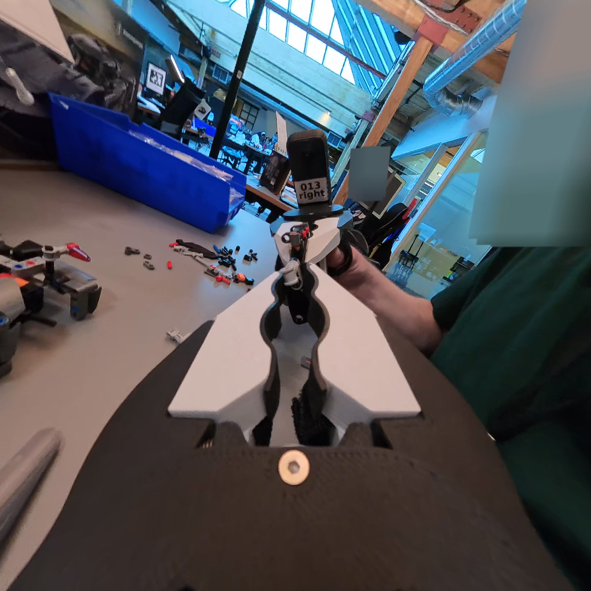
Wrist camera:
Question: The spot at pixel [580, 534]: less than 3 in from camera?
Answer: no

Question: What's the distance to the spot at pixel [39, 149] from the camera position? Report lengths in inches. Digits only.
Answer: 15.5

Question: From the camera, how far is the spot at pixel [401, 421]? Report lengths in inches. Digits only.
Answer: 2.4

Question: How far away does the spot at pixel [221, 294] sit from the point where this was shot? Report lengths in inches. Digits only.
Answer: 12.9

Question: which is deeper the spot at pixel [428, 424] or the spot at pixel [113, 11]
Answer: spot at pixel [113, 11]

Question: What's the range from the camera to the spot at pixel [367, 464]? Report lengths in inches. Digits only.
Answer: 1.9

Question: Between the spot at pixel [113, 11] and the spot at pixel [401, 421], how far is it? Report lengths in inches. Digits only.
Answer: 27.5

